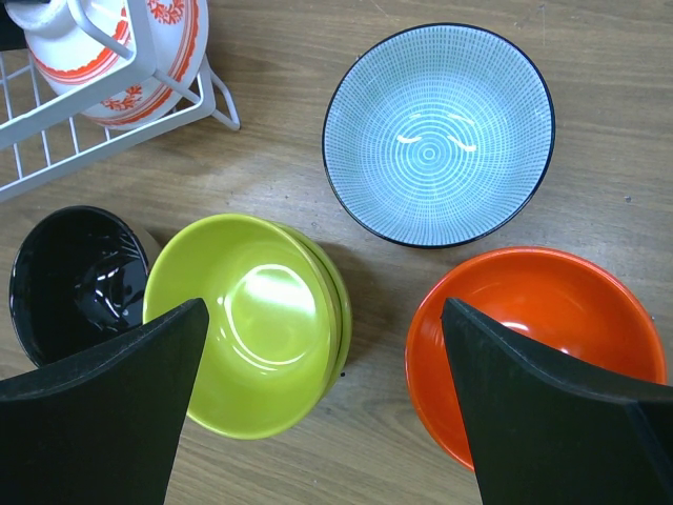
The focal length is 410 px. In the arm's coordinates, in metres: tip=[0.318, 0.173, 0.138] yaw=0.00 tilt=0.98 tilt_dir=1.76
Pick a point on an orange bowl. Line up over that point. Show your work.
Orange bowl: at (550, 295)
Where the gripper would land: (381, 299)
Offset right in the image: about 0.094 m
Offset up in the image: about 0.003 m
Image right, in the arm's axes = (cos(yaw), sin(yaw)) = (cos(0.00), sin(0.00)) = (1.000, 0.000)
Image up, in the arm's axes = (-sin(yaw), cos(yaw)) = (0.000, 1.000)
Move = offset right * image right + offset up * image up = 0.094 * (1.000, 0.000) + 0.003 * (0.000, 1.000) = (0.094, 0.003) m
New position = tip + move = (0.318, 0.173) + (0.094, 0.003) = (0.412, 0.176) m
Distance to move = sqrt(0.094^2 + 0.003^2) = 0.094 m
Lined up before moving (within 0.02 m)? 0.094 >= 0.02, so no
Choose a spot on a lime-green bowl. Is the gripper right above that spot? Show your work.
Lime-green bowl: at (274, 339)
Where the gripper would land: (381, 299)
Offset right in the image: about -0.058 m
Offset up in the image: about -0.022 m
Image right, in the arm's axes = (cos(yaw), sin(yaw)) = (cos(0.00), sin(0.00)) = (1.000, 0.000)
Image up, in the arm's axes = (-sin(yaw), cos(yaw)) = (0.000, 1.000)
Move = offset right * image right + offset up * image up = -0.058 * (1.000, 0.000) + (-0.022) * (0.000, 1.000) = (-0.058, -0.022) m
New position = tip + move = (0.318, 0.173) + (-0.058, -0.022) = (0.260, 0.151) m
Distance to move = sqrt((-0.058)^2 + (-0.022)^2) = 0.062 m
Lined up (within 0.02 m)? 0.062 >= 0.02, so no
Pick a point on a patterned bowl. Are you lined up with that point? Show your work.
Patterned bowl: at (437, 134)
Where the gripper would land: (381, 299)
Offset right in the image: about 0.039 m
Offset up in the image: about 0.098 m
Image right, in the arm's axes = (cos(yaw), sin(yaw)) = (cos(0.00), sin(0.00)) = (1.000, 0.000)
Image up, in the arm's axes = (-sin(yaw), cos(yaw)) = (0.000, 1.000)
Move = offset right * image right + offset up * image up = 0.039 * (1.000, 0.000) + 0.098 * (0.000, 1.000) = (0.039, 0.098) m
New position = tip + move = (0.318, 0.173) + (0.039, 0.098) = (0.357, 0.271) m
Distance to move = sqrt(0.039^2 + 0.098^2) = 0.105 m
Lined up (within 0.02 m)? 0.105 >= 0.02, so no
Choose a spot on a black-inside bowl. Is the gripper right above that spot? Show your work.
Black-inside bowl: at (80, 270)
Where the gripper would land: (381, 299)
Offset right in the image: about -0.214 m
Offset up in the image: about 0.021 m
Image right, in the arm's axes = (cos(yaw), sin(yaw)) = (cos(0.00), sin(0.00)) = (1.000, 0.000)
Image up, in the arm's axes = (-sin(yaw), cos(yaw)) = (0.000, 1.000)
Move = offset right * image right + offset up * image up = -0.214 * (1.000, 0.000) + 0.021 * (0.000, 1.000) = (-0.214, 0.021) m
New position = tip + move = (0.318, 0.173) + (-0.214, 0.021) = (0.104, 0.194) m
Distance to move = sqrt((-0.214)^2 + 0.021^2) = 0.215 m
Lined up (within 0.02 m)? 0.215 >= 0.02, so no
